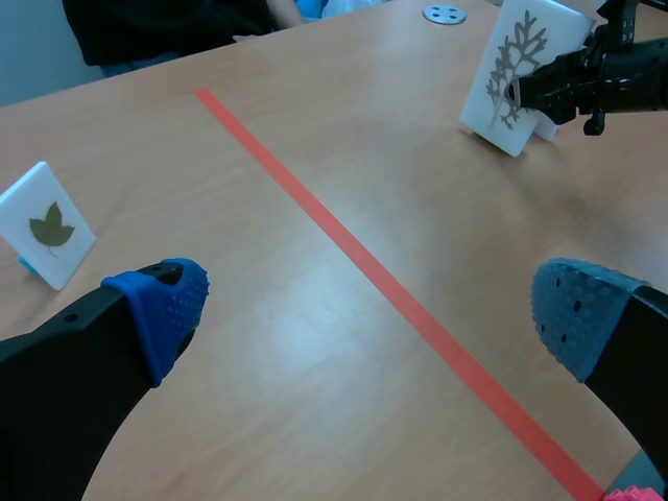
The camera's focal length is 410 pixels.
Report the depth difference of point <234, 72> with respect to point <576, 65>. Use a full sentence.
Relative to point <576, 65>, point <234, 72> is further back by 197 millimeters.
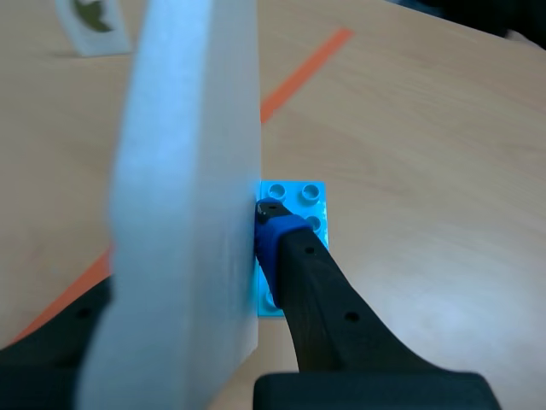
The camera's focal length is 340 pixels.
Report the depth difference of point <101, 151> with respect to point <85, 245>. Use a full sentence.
Relative to point <85, 245>, point <101, 151> is further back by 52 millimeters.
